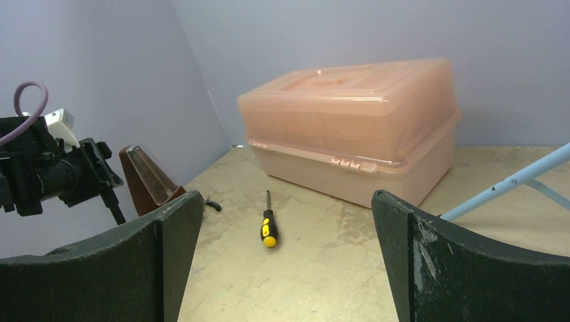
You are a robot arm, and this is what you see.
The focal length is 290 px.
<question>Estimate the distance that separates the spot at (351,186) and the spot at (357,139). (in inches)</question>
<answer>about 4.0 inches</answer>
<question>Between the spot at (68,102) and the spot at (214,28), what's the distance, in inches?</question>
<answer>about 16.5 inches</answer>
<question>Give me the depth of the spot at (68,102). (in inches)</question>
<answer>about 26.4 inches</answer>
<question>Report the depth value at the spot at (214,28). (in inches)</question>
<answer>about 33.0 inches</answer>
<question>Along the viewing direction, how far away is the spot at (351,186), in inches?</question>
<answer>about 20.0 inches</answer>
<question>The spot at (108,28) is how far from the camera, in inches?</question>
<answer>about 28.8 inches</answer>
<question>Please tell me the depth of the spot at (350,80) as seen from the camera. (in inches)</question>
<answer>about 19.9 inches</answer>
